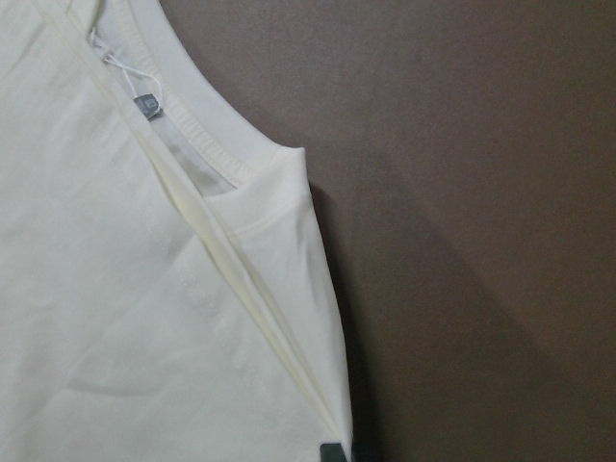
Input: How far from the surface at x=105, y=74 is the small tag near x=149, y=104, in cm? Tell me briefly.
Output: About 3.4 cm.
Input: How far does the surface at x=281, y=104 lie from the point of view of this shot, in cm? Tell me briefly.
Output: 22.3 cm or so.
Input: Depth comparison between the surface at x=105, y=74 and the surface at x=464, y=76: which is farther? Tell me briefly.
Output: It would be the surface at x=105, y=74.
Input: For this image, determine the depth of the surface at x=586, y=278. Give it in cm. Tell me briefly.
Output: Somewhere near 18.5 cm.
